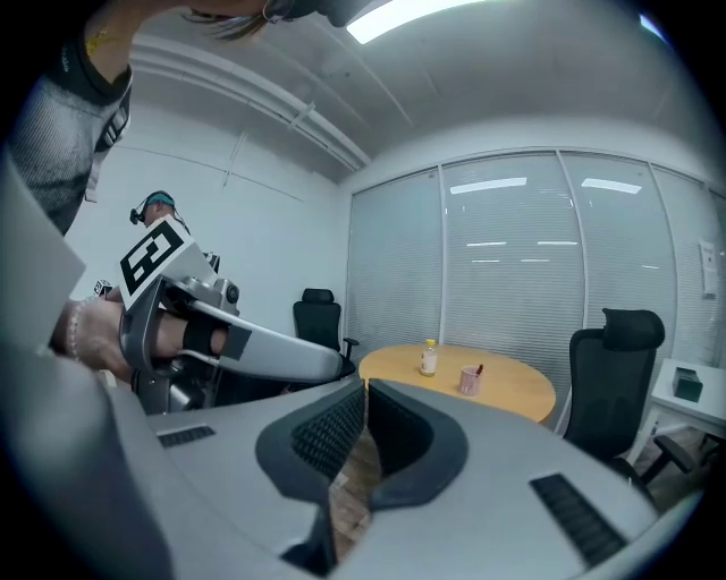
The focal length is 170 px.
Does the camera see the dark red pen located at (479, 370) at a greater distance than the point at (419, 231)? Nope.
